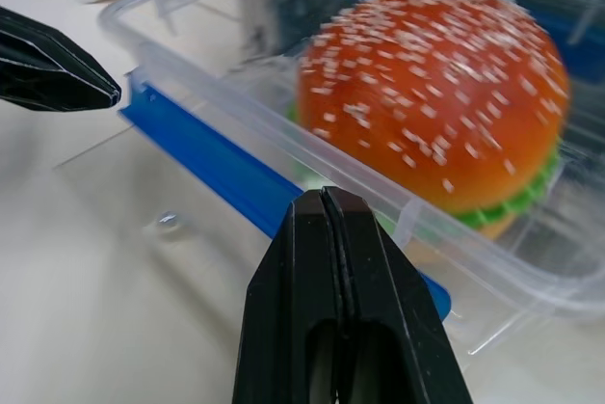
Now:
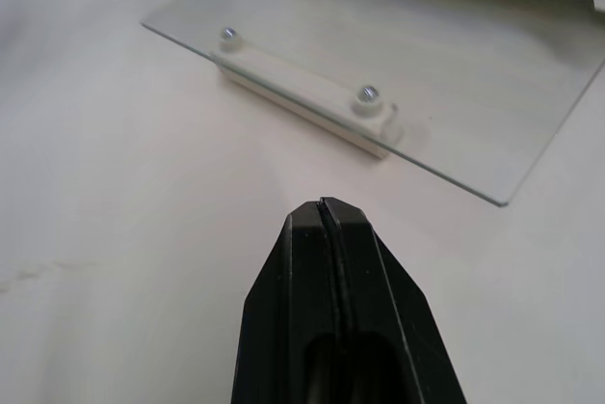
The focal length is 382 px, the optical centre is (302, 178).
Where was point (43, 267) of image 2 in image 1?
out of view
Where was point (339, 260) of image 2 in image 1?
on the gripper
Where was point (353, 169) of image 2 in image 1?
out of view
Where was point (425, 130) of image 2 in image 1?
out of view
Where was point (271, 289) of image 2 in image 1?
on the gripper
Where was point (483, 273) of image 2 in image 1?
out of view
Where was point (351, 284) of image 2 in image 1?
on the gripper
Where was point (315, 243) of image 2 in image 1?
on the gripper
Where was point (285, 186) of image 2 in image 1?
out of view
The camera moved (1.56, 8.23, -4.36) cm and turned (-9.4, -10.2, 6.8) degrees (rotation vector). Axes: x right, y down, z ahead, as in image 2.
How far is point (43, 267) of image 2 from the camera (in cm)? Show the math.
Same point in image 1: out of view, so can't triangulate
Depth by eye ~ 18.2 cm
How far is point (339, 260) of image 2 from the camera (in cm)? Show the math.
Same point in image 1: it moves with the camera, so can't triangulate
Depth by eye ~ 6.6 cm
